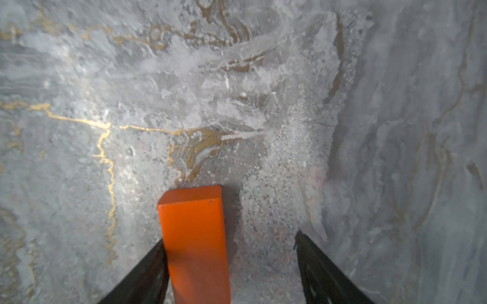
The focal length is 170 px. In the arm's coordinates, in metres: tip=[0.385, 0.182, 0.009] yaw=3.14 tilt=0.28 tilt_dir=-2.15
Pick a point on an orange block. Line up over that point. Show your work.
Orange block: pixel (193, 237)
Where the gripper would land: (236, 243)
Error right in the image ≈ -0.022 m
Error up in the image ≈ 0.018 m
Image right, in the arm's axes = (cos(yaw), sin(yaw)) = (cos(3.14), sin(3.14)) = (-1.000, 0.002)
Image up, in the arm's axes = (-sin(yaw), cos(yaw)) = (-0.002, -1.000)
Move = error right × image right + error up × image up = -0.022 × (-1.000, 0.002) + 0.018 × (-0.002, -1.000) = (0.022, -0.018) m
Target = tip + move = (0.385, 0.182) + (0.022, -0.018) = (0.407, 0.164) m
Length of the move = √(0.022² + (-0.018)²) = 0.028 m
Lined up to begin with (within 0.02 m)? 0.028 ≥ 0.02, so no
